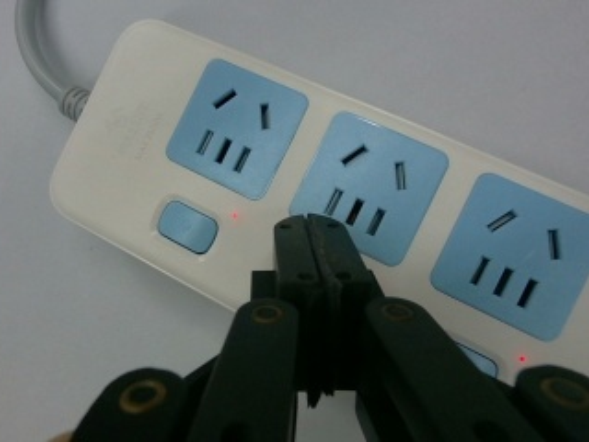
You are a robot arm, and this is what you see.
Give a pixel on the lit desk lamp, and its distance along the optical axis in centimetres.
This image doesn't seem to have a lit desk lamp in it.
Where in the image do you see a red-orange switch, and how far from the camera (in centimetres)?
I'd need a view that shows the red-orange switch, and this one doesn't.
